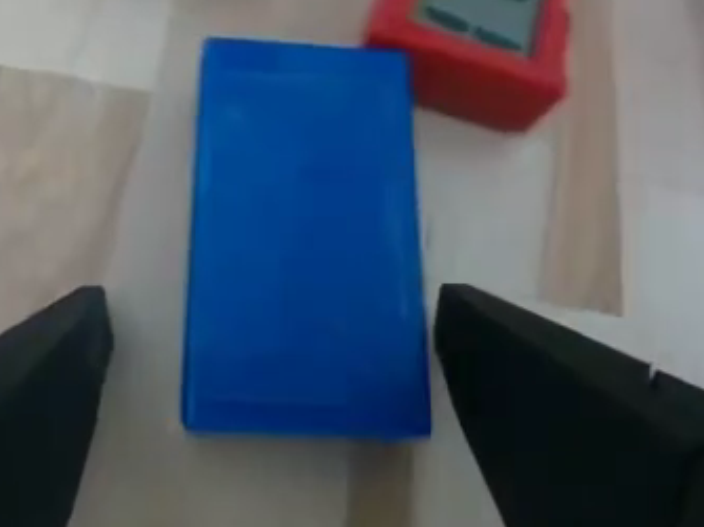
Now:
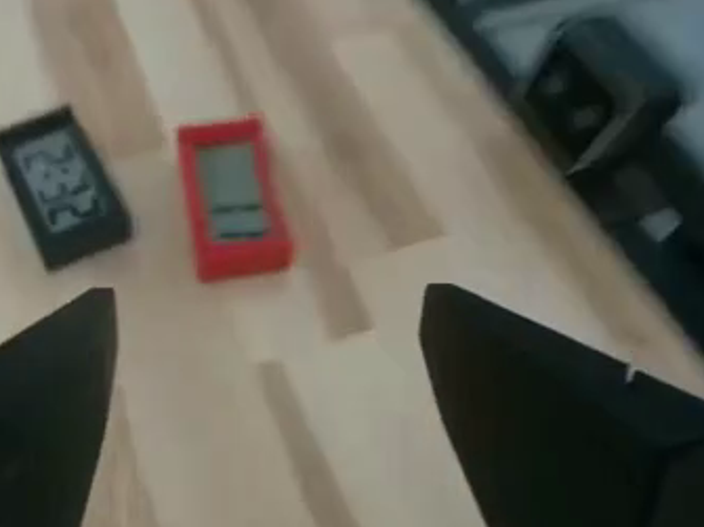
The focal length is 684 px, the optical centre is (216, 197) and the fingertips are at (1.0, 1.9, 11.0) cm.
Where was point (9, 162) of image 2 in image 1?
out of view
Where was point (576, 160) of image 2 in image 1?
out of view
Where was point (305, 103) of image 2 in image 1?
out of view
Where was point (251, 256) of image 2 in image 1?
[472, 70]
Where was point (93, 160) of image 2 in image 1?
out of view
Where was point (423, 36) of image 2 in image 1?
out of view
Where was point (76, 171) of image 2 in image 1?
out of view
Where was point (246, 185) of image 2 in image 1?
out of view
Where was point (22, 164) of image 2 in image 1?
out of view
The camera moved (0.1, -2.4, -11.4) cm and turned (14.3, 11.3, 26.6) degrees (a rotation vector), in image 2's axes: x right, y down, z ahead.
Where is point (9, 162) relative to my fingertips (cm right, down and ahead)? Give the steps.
In image 1: out of view, so can't triangulate
Depth by eye ≈ 26.6 cm
Right of the camera = (x − centre x) × depth ÷ focal length = (9 − 216) × 26.6 ÷ 684 = -8.1 cm
Down from the camera = (y − centre y) × depth ÷ focal length = (162 − 197) × 26.6 ÷ 684 = -1.4 cm
Offset = (right, down, depth) − fingertips = (-8.1, -1.4, 26.6) − (1.0, 1.9, 11.0) = (-9.1, -3.3, 15.6) cm
Would the fingertips close on that exact spot? no
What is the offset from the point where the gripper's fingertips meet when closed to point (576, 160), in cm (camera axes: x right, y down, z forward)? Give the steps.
In image 1: out of view, so can't triangulate
Depth by eye ≈ 26.0 cm
Right of the camera = (x − centre x) × depth ÷ focal length = (576 − 216) × 26.0 ÷ 684 = 13.7 cm
Down from the camera = (y − centre y) × depth ÷ focal length = (160 − 197) × 26.0 ÷ 684 = -1.4 cm
Offset = (right, down, depth) − fingertips = (13.7, -1.4, 26.0) − (1.0, 1.9, 11.0) = (12.7, -3.3, 15.0) cm
Would the fingertips close on that exact spot? no
